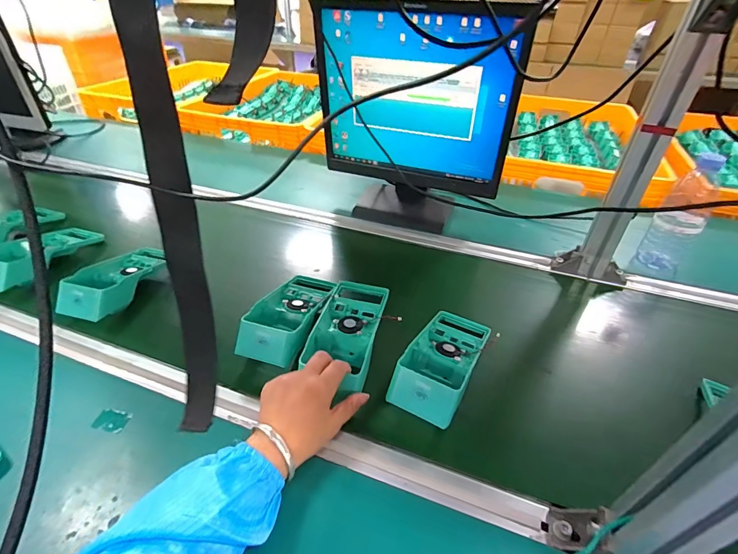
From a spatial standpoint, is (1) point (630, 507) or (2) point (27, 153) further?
(2) point (27, 153)

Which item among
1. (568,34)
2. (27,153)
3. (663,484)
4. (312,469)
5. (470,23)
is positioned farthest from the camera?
(568,34)

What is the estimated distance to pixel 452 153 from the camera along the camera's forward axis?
0.730 metres

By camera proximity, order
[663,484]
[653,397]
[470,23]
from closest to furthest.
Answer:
[663,484] → [470,23] → [653,397]

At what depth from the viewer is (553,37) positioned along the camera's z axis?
2184 millimetres

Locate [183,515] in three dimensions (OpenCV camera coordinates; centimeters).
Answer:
(-14.7, 19.0, 30.3)

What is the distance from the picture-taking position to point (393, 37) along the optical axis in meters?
0.643

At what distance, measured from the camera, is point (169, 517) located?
11.97 inches

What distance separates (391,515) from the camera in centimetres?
37.4

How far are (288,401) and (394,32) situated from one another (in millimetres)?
603

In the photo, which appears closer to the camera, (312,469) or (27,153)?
(312,469)

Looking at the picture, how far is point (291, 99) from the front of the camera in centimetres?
159.6

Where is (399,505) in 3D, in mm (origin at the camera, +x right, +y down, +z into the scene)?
(30, 227, 380)

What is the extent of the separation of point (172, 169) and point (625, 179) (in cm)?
59.5

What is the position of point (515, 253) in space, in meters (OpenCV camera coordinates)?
(0.276, -0.044, 0.721)

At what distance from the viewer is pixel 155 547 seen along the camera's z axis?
29.3 cm

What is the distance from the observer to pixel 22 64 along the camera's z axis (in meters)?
0.934

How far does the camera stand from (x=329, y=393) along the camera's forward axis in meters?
0.411

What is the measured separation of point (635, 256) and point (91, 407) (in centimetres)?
88.3

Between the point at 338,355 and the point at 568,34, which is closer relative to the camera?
the point at 338,355

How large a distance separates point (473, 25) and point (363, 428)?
60.8cm

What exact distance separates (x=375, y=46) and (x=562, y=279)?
0.530 metres

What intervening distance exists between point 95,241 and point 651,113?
93.1 cm
